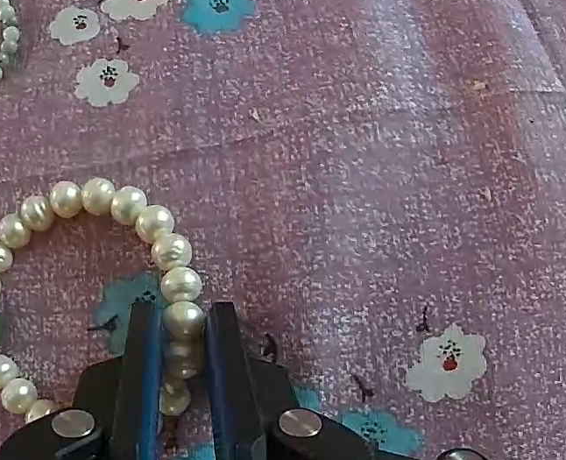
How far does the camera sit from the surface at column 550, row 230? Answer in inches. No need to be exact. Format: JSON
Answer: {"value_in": 5}
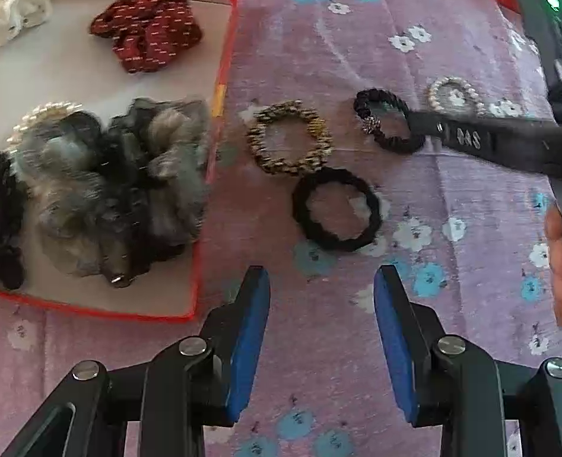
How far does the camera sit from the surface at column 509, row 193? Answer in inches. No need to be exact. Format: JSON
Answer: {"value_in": 10}
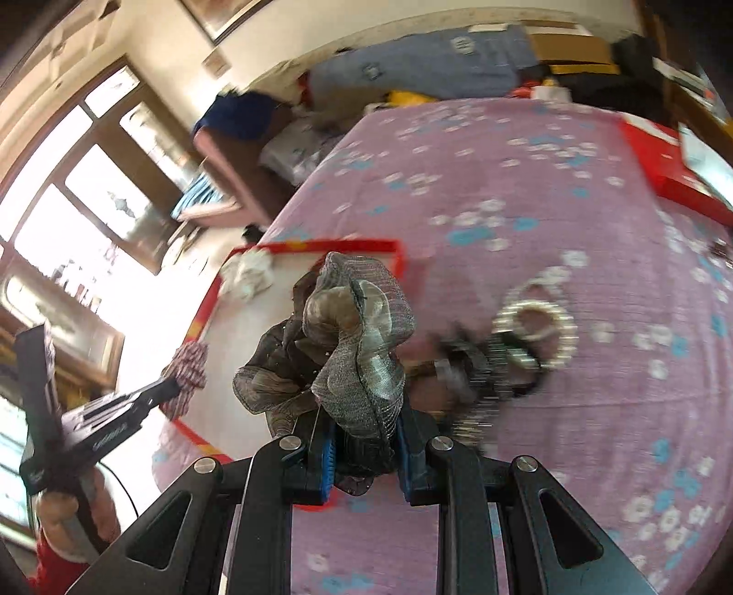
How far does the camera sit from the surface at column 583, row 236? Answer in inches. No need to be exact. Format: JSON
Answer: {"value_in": 9}
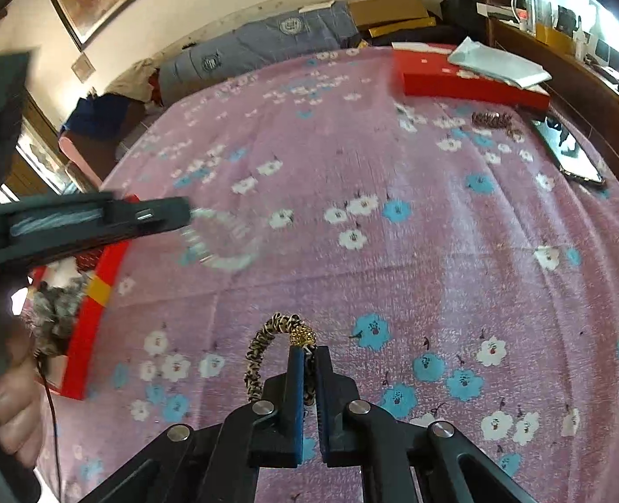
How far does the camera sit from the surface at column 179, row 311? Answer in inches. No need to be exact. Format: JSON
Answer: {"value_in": 8}
